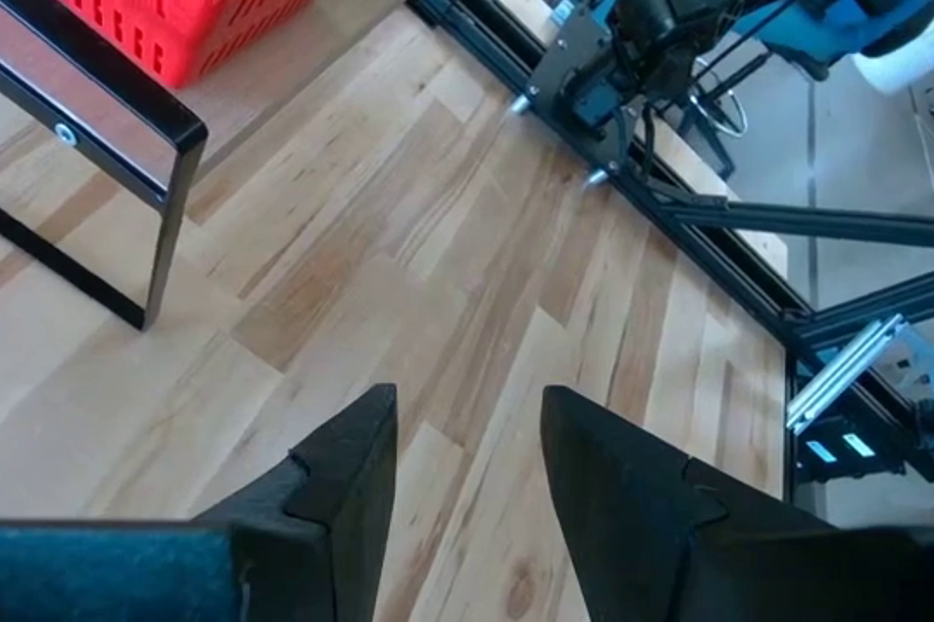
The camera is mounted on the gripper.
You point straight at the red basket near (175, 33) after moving 8.3 cm to the left and 7.7 cm up.
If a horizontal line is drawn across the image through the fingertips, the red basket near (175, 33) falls above it.
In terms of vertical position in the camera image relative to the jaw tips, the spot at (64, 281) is further up.
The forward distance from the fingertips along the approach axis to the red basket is 8.1 cm.
